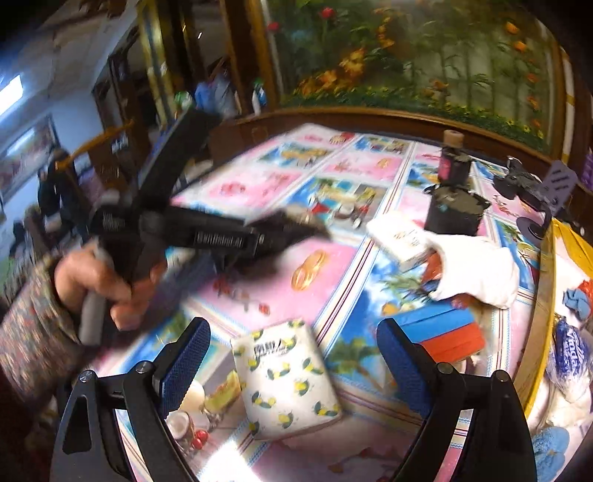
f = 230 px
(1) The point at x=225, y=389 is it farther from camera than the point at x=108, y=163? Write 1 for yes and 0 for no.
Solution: 0
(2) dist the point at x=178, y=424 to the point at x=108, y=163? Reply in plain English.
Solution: Straight line: 113.2 centimetres.
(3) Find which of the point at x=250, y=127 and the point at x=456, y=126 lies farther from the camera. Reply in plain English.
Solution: Probably the point at x=250, y=127.
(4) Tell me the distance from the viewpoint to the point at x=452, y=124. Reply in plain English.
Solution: 78.4 centimetres, roughly.
